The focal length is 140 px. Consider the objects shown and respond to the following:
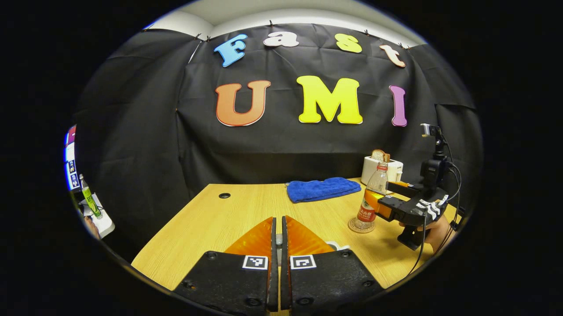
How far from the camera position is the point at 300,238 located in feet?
0.31

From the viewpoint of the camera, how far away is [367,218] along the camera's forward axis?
0.972ft

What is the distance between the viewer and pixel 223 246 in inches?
10.67

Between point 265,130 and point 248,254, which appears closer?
point 248,254

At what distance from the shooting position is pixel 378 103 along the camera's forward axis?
0.60 metres

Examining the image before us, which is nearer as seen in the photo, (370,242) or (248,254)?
(248,254)

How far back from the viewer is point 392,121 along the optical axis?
603 mm

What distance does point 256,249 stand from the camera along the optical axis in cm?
8.2

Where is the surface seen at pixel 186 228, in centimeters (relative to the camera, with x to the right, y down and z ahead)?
(-28.3, 23.1, 31.4)

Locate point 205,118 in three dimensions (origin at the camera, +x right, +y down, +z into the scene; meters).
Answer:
(-0.402, -0.271, 0.656)

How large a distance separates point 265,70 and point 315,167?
66.6cm

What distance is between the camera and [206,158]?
701mm

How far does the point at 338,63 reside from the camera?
0.58 meters

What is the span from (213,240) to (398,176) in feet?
2.36

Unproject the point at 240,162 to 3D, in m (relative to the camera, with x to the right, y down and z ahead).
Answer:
(-0.198, 0.001, 0.693)

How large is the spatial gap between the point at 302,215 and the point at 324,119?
0.52m

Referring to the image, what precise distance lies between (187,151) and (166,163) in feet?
0.49

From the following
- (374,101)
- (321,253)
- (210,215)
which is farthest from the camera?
(374,101)

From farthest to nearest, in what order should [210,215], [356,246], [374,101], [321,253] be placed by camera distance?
[374,101]
[210,215]
[356,246]
[321,253]

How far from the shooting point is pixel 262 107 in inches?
25.63

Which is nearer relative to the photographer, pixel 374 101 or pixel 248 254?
pixel 248 254

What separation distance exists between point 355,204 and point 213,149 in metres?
0.73

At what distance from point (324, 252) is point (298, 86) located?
756 millimetres
